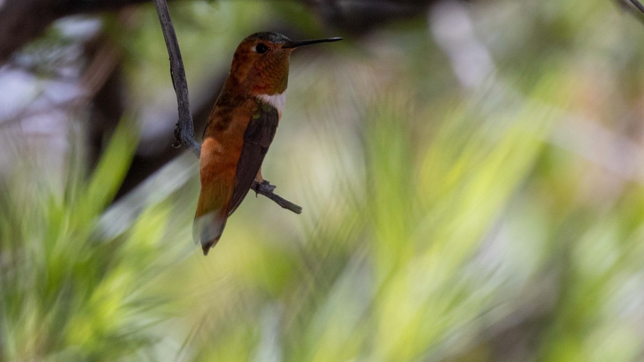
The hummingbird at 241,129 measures 21 mm across.
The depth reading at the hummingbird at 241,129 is 389 mm.
